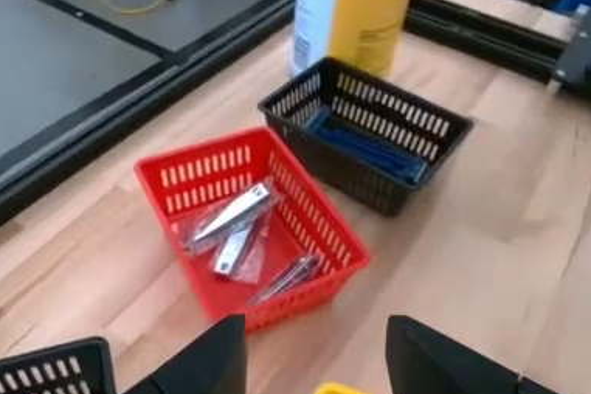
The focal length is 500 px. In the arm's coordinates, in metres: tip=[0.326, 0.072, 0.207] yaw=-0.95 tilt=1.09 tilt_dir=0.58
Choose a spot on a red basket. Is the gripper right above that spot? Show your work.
Red basket: at (247, 235)
Going straight down, the gripper lands: below the image
Error right in the image ≈ -0.016 m
Error up in the image ≈ 0.212 m
Image right, in the arm's axes = (cos(yaw), sin(yaw)) = (cos(-0.95), sin(-0.95)) = (0.582, -0.813)
Image up, in the arm's axes = (-sin(yaw), cos(yaw)) = (0.813, 0.582)
Move = error right * image right + error up * image up = -0.016 * (0.582, -0.813) + 0.212 * (0.813, 0.582) = (0.163, 0.136) m
New position = tip + move = (0.326, 0.072) + (0.163, 0.136) = (0.489, 0.208) m
Length of the move = sqrt(0.163^2 + 0.136^2) = 0.212 m
Lined up (within 0.02 m)? 0.212 >= 0.02, so no
